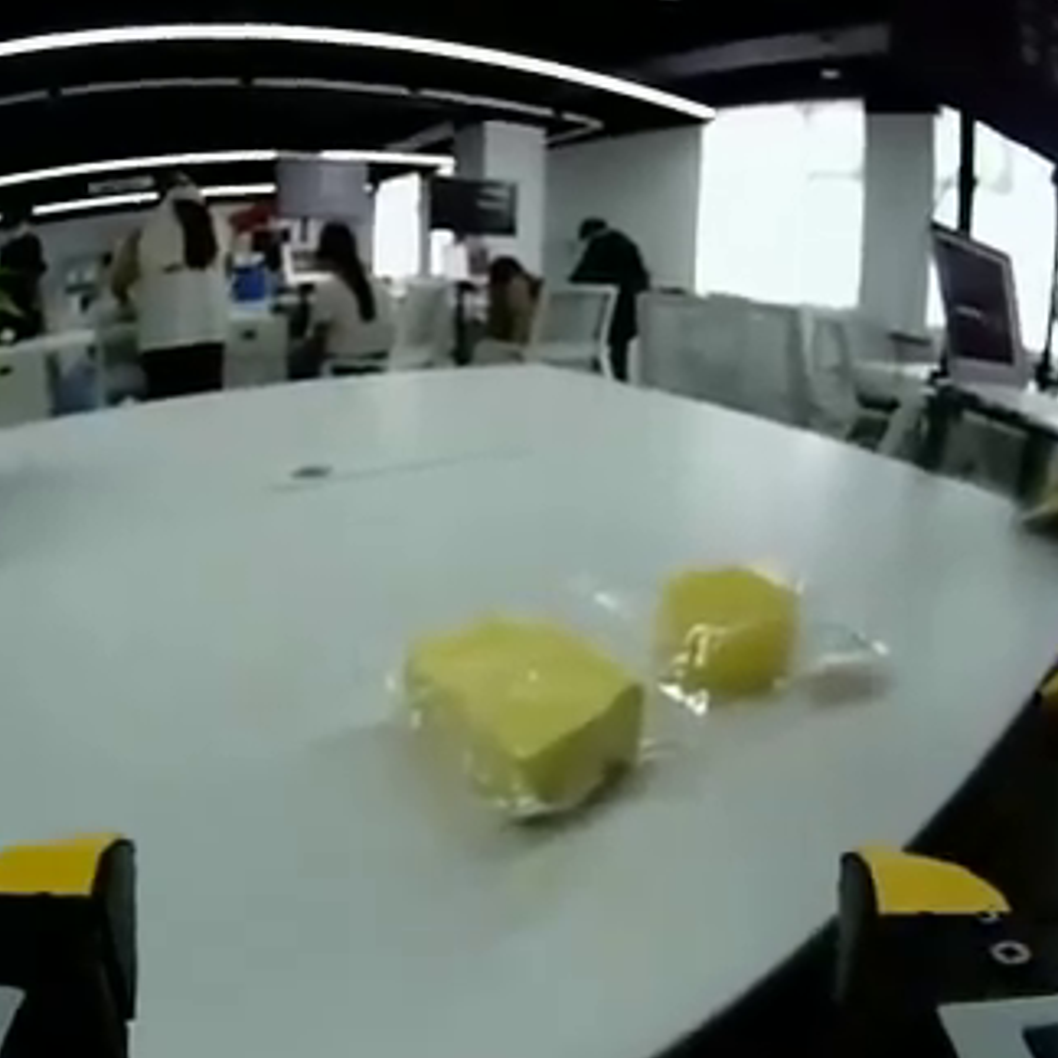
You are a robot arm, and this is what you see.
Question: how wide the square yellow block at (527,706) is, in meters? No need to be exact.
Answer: About 0.09 meters.

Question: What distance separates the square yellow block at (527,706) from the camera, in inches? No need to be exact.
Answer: About 10 inches.

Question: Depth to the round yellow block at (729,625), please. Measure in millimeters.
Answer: About 332 millimeters.

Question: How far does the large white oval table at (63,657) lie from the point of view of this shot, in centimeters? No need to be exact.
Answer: About 35 centimeters.

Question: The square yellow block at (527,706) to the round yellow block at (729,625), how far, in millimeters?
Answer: About 128 millimeters.

